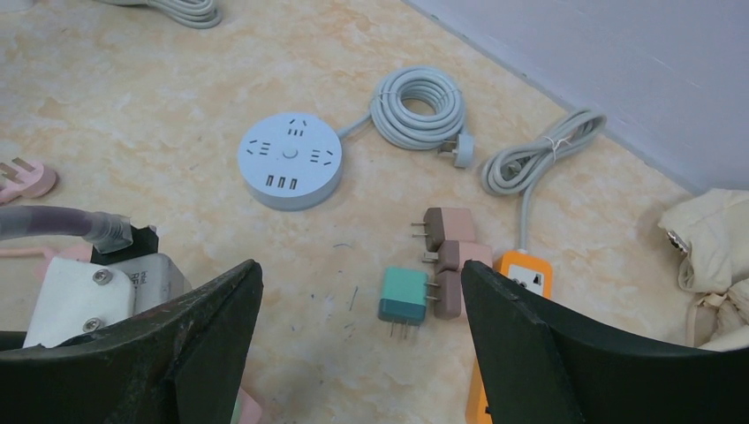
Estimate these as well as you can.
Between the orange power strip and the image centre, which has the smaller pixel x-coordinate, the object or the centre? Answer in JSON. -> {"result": "the centre"}
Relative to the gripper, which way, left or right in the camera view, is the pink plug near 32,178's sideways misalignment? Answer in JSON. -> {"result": "left"}
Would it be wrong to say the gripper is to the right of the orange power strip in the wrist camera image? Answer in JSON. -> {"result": "yes"}
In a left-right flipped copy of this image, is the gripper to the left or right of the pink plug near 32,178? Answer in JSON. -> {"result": "left"}
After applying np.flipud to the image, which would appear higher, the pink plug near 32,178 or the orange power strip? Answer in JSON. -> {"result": "the orange power strip"}
